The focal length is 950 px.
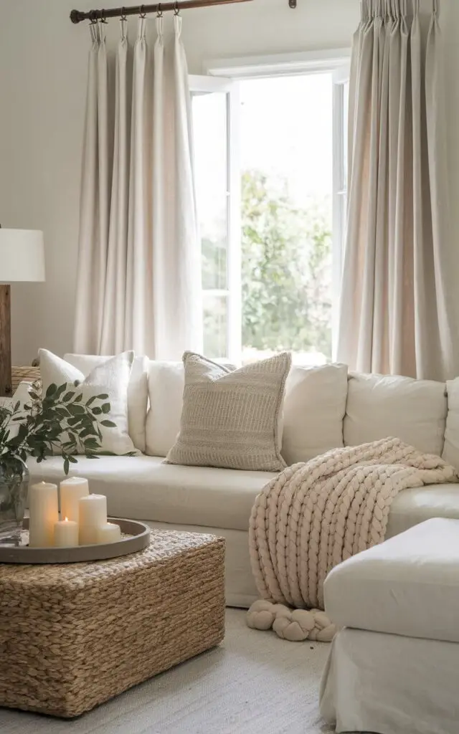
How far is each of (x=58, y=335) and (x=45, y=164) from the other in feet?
3.02

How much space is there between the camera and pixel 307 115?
6.86 m

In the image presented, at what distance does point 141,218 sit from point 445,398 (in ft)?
5.92

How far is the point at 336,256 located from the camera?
180 inches

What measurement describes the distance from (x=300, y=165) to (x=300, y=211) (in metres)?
0.35

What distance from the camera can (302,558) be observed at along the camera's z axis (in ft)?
10.3

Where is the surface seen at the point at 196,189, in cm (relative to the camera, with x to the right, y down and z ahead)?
(-17, -89, 475)

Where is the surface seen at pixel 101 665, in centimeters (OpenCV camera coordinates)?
(-32, 75, 239)

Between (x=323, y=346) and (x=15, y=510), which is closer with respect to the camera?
(x=15, y=510)

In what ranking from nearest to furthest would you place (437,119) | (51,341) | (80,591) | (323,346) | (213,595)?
1. (80,591)
2. (213,595)
3. (437,119)
4. (51,341)
5. (323,346)

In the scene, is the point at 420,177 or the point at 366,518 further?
the point at 420,177

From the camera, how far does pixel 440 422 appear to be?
3703 millimetres

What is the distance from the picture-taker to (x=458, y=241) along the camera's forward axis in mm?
4141

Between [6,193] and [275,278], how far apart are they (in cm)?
275

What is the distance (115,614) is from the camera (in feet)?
7.97

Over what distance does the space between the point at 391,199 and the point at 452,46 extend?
2.35 feet

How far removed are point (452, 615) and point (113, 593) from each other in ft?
2.77

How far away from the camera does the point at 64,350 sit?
5.11 metres

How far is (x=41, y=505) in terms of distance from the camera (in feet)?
8.32

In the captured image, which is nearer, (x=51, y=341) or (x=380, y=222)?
(x=380, y=222)

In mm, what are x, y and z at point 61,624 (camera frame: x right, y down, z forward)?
(-410, 628, 2309)

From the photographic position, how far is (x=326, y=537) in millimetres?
3115

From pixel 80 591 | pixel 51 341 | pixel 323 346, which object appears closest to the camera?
pixel 80 591
